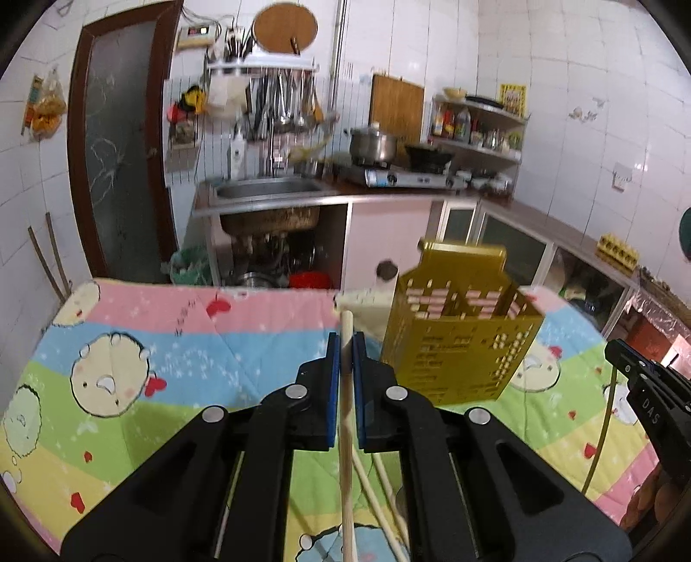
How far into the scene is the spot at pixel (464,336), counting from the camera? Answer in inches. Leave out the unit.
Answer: 8.5
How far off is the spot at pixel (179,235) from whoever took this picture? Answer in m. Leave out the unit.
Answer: 1.300
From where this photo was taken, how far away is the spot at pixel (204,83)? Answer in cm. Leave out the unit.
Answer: 91.1
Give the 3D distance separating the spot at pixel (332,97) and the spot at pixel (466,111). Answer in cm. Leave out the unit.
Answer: 100.1
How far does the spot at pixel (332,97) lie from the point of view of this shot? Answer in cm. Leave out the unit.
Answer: 129.2
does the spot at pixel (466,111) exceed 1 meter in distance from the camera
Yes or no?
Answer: Yes
